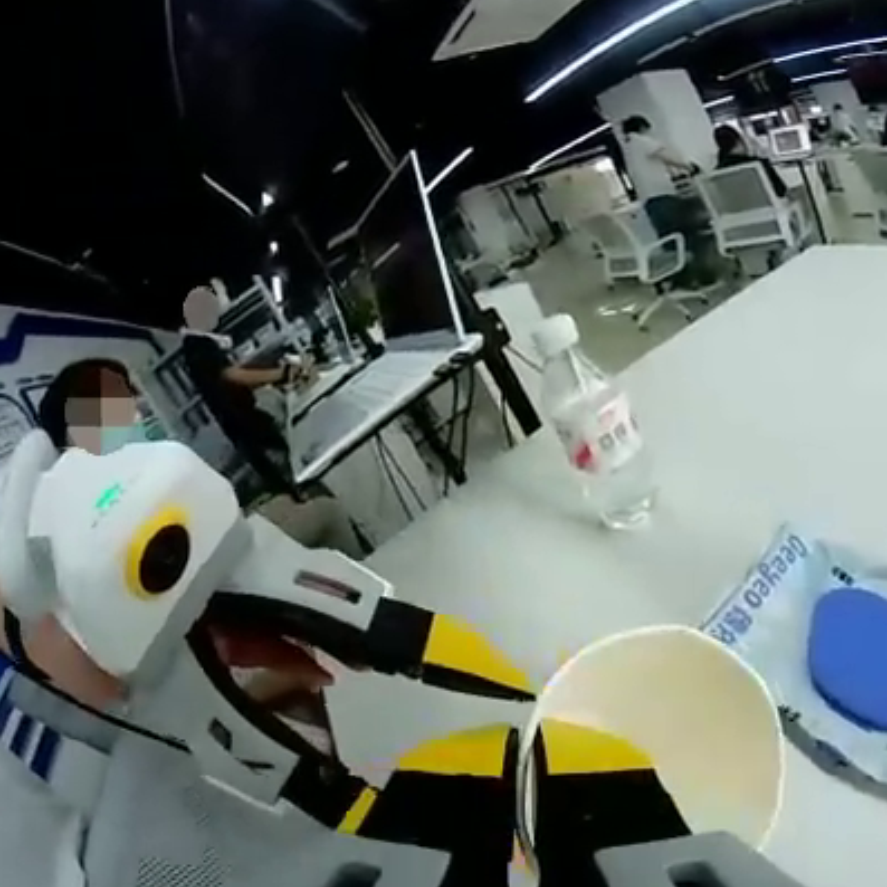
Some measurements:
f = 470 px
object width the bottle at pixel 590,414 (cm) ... 5.5
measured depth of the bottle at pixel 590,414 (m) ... 0.317
